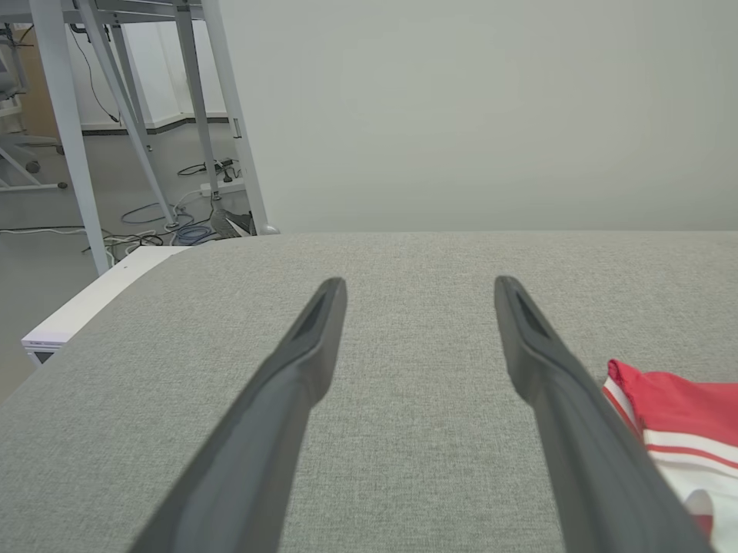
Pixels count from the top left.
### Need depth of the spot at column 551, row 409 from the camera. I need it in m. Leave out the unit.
0.068

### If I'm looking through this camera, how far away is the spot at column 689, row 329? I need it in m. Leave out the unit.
0.276

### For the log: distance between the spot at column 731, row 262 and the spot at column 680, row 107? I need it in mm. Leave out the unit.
322

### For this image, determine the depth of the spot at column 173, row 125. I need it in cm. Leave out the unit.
313.7

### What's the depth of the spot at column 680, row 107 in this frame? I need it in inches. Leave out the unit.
20.7

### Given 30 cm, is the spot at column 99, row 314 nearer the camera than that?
No

